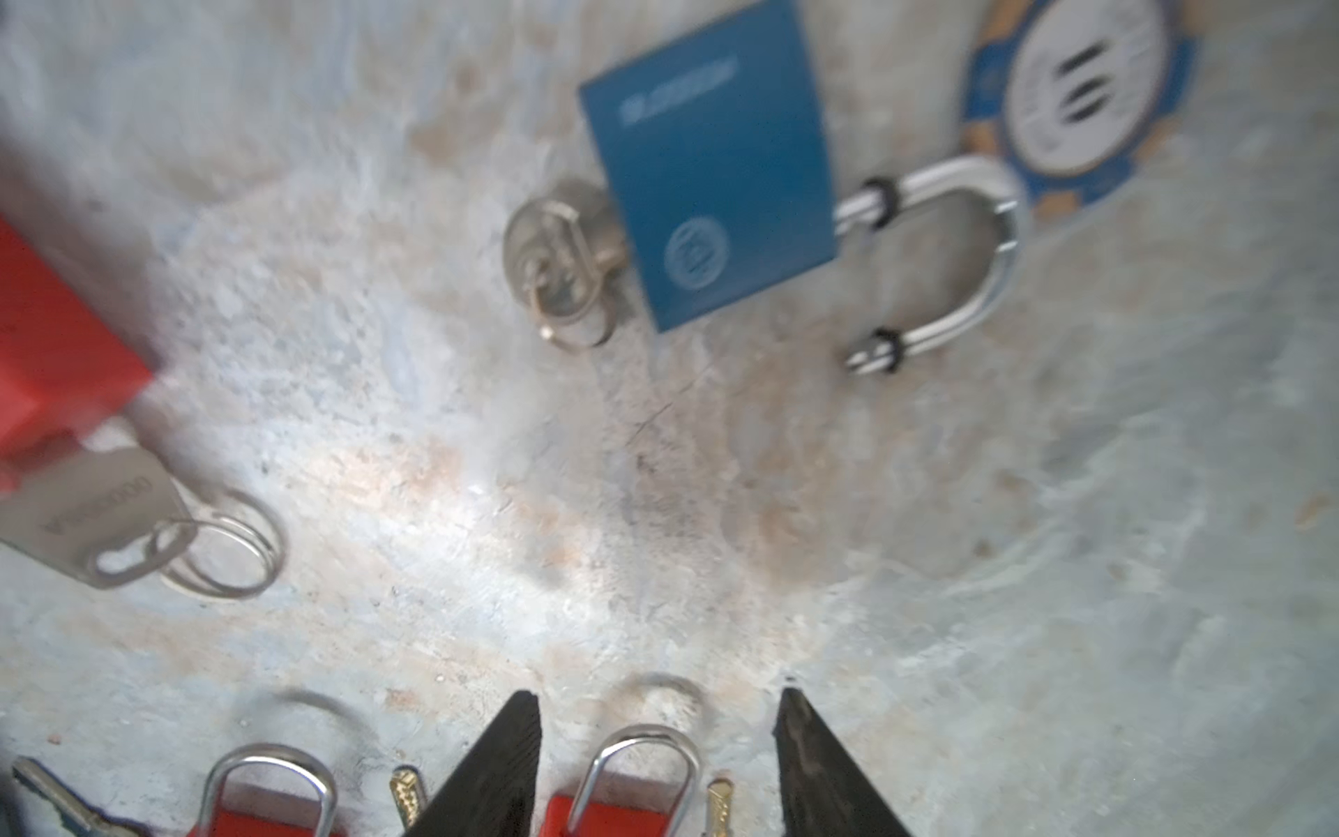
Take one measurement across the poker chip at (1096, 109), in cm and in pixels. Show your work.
Physical span: about 4.0 cm
Endpoints: (965, 109), (1178, 109)
Apparent span = 1178 - 965 = 213 px
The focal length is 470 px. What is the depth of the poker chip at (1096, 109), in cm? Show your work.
Distance from the camera = focal length * physical span / apparent span = 470 * 4.0 / 213 = 8.8 cm
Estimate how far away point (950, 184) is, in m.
0.089
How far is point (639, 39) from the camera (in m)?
0.079
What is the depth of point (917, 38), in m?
0.081
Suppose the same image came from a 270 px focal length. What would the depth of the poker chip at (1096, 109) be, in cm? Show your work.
Distance from the camera = focal length * physical span / apparent span = 270 * 4.0 / 213 = 5.1 cm
